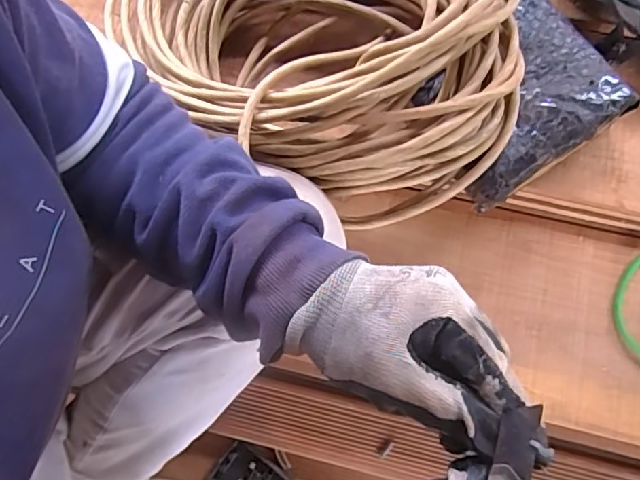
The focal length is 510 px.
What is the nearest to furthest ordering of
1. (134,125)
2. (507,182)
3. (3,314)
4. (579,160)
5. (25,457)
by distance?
1. (3,314)
2. (25,457)
3. (134,125)
4. (507,182)
5. (579,160)

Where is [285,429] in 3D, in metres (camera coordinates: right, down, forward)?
(-0.038, 0.214, 0.614)

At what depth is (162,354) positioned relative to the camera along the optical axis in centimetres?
42.6

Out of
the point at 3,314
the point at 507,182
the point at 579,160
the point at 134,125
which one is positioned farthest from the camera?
the point at 579,160

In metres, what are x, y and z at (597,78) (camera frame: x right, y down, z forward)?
(0.250, -0.146, 0.436)

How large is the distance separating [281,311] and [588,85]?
0.350 meters

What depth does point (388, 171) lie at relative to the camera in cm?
42.8

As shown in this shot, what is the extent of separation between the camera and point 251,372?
0.465 m

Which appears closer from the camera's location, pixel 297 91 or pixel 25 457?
pixel 25 457

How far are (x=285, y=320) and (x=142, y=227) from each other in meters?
0.118

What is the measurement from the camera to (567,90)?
1.430 ft

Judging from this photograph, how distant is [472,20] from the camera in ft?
1.232

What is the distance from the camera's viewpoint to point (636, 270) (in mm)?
506

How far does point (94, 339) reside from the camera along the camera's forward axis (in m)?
0.417

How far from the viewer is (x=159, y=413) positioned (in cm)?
45.0

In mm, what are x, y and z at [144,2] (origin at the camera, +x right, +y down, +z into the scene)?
(-179, -245, 517)

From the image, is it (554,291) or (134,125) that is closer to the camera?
(134,125)

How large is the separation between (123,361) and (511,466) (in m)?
0.317

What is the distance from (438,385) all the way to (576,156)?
13.58 inches

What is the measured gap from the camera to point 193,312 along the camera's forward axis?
399 millimetres

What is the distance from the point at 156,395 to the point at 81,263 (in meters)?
0.168

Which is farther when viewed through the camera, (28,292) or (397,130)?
(397,130)

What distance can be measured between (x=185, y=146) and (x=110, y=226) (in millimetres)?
73
